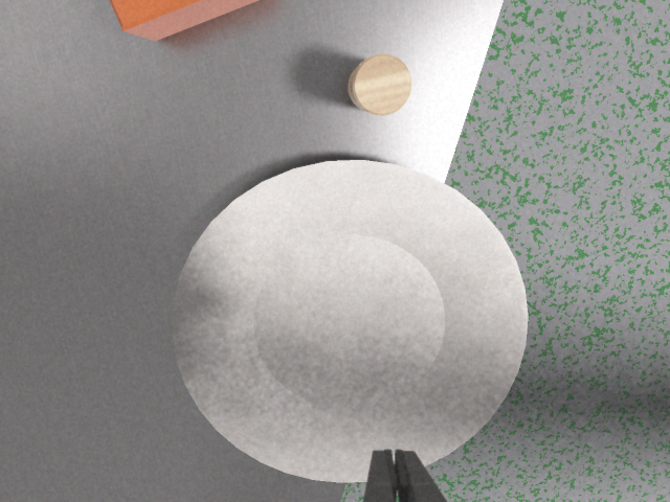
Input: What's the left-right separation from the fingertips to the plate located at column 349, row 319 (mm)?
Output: 9 mm left
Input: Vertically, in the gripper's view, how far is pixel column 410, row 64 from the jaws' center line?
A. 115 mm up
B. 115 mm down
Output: A.
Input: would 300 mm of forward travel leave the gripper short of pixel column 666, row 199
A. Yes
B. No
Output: B.
